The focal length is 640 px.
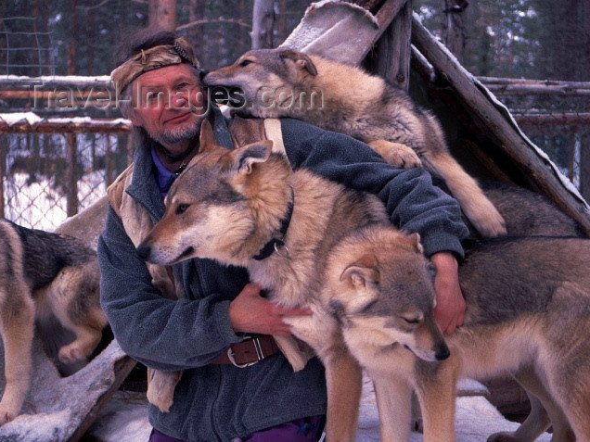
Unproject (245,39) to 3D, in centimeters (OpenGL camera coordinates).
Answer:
(-119, 437, -1527)

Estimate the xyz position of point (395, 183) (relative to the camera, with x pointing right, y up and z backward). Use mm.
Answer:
(459, 169, -2905)

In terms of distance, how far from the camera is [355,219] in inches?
115

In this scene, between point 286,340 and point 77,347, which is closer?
point 286,340

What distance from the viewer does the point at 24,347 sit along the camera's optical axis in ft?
14.0

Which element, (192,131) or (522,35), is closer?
(192,131)

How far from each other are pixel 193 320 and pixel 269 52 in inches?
76.1

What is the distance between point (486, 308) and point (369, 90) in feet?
5.13

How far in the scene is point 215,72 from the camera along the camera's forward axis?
3.60 metres

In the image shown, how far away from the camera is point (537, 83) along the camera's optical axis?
762 cm

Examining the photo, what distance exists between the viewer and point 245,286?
2917mm

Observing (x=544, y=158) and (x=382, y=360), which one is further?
(x=544, y=158)

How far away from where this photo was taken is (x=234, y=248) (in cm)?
268

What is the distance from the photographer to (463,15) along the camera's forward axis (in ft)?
28.8

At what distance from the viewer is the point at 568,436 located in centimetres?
325

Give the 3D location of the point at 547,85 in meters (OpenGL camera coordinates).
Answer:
(2.82, 1.51, -7.10)

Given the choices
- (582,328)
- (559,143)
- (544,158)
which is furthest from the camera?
(559,143)

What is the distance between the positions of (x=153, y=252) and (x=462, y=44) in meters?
6.93

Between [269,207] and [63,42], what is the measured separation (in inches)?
567

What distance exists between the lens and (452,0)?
8.13m

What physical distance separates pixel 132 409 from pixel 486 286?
112 inches

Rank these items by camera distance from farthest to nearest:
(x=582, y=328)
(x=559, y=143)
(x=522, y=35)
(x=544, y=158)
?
(x=522, y=35), (x=559, y=143), (x=544, y=158), (x=582, y=328)

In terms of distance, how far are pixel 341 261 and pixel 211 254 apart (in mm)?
559
